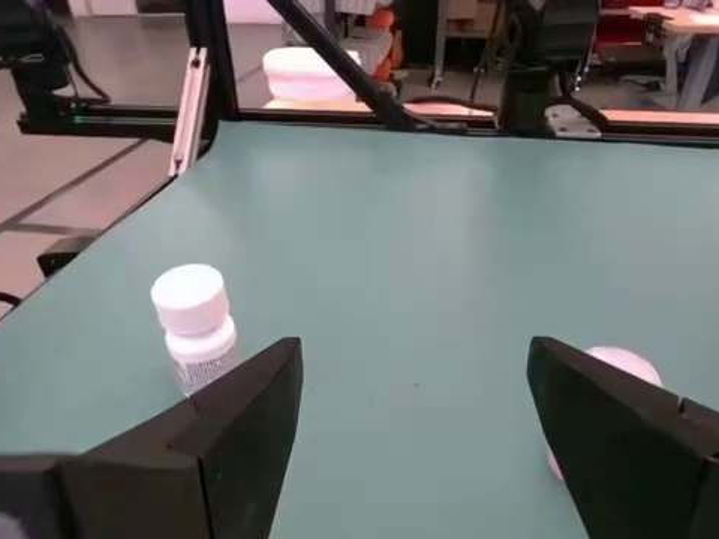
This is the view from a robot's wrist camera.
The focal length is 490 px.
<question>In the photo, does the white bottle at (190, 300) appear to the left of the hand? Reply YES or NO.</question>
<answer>YES</answer>
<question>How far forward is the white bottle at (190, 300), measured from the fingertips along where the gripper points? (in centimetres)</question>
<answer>10.8 centimetres</answer>
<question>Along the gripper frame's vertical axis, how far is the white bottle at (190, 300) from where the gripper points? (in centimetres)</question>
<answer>3.5 centimetres down</answer>
